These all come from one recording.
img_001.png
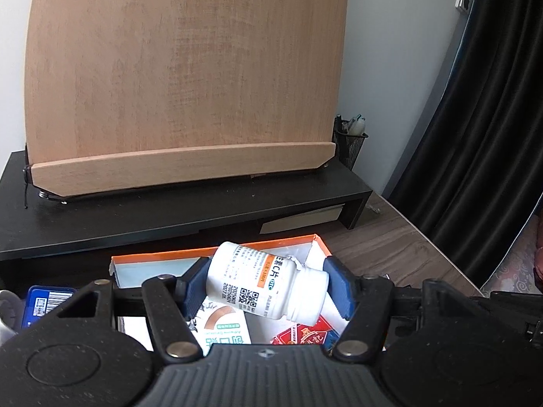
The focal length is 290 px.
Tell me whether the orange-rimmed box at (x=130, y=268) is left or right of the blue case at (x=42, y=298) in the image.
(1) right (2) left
1
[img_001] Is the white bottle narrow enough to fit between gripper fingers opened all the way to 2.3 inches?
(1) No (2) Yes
2
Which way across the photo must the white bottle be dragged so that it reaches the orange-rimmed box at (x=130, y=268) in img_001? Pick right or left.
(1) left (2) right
1
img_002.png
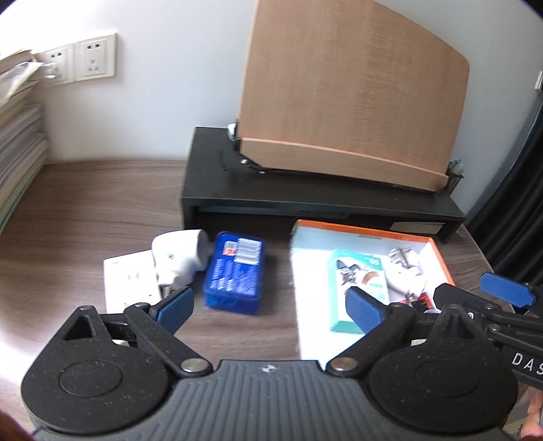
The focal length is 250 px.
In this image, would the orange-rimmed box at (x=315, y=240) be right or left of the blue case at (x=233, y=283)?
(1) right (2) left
1
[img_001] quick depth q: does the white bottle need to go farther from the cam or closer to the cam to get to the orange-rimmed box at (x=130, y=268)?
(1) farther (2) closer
1
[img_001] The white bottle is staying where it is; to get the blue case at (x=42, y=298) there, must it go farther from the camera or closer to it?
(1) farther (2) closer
2
